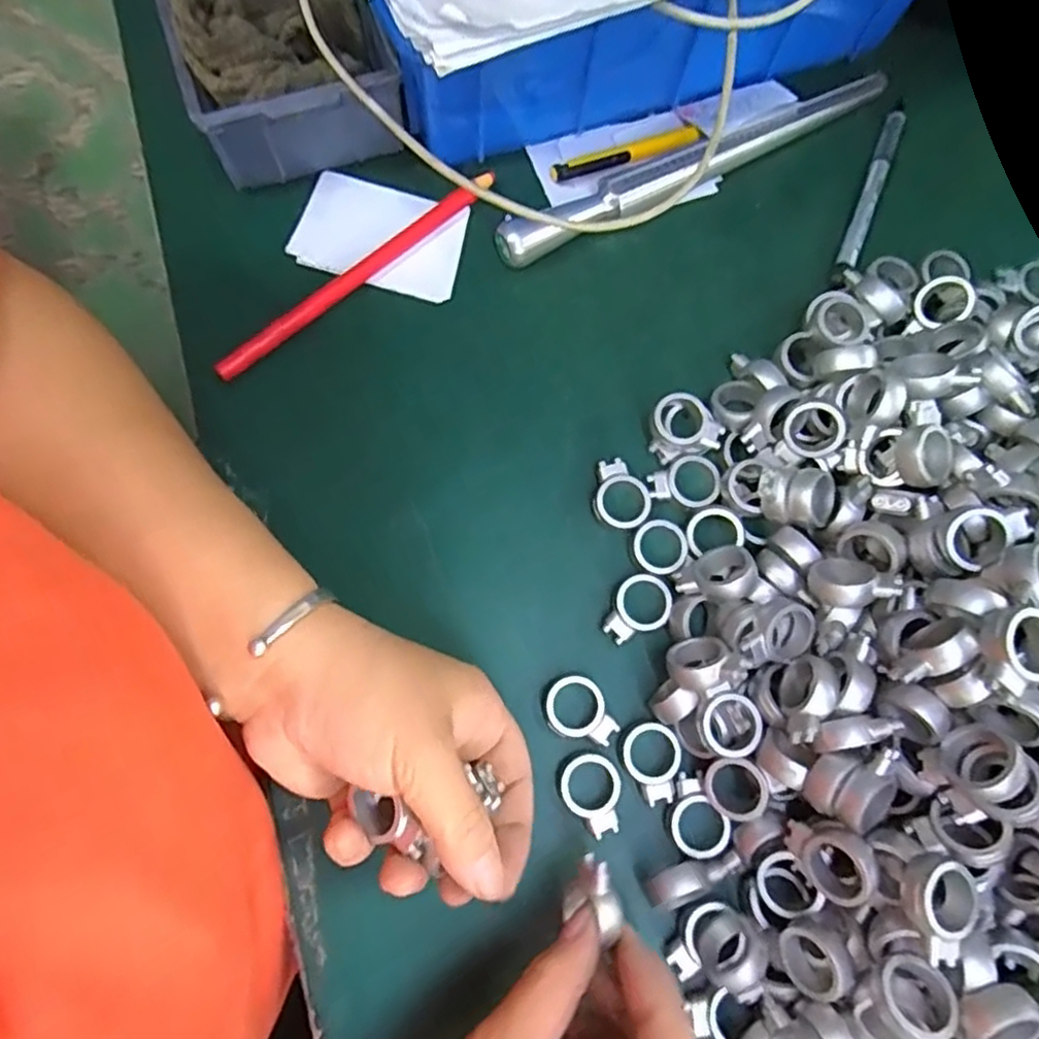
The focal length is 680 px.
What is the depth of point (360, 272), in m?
0.334
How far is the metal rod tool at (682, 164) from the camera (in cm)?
35.0
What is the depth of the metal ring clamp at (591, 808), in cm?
29.2
